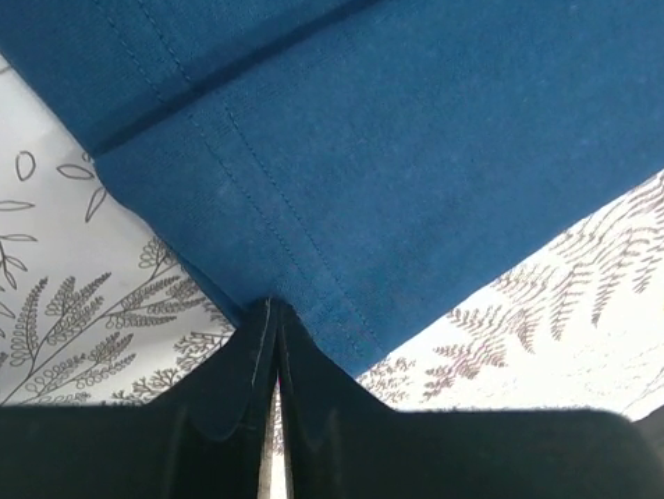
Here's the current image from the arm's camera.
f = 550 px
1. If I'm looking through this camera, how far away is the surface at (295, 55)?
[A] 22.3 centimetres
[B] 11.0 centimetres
B
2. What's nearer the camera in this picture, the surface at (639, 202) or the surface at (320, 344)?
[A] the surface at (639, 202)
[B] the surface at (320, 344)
B
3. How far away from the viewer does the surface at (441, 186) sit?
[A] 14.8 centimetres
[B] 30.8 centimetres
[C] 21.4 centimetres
A
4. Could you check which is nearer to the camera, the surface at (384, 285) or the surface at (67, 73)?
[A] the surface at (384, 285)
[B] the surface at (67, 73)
B
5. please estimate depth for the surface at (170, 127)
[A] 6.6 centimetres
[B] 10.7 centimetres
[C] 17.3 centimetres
B
